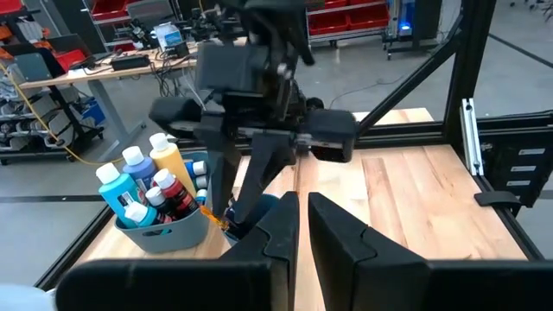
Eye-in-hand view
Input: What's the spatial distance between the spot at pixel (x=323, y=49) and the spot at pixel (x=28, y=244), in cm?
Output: 425.3 centimetres.
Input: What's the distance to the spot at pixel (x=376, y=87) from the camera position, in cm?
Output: 303.1 centimetres.
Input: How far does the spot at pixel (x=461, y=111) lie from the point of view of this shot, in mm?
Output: 555 millimetres.
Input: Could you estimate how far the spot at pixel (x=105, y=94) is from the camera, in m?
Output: 2.576 metres.
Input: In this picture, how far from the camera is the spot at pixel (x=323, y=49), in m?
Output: 4.488 metres.
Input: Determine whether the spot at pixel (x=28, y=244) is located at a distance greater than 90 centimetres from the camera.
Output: Yes.
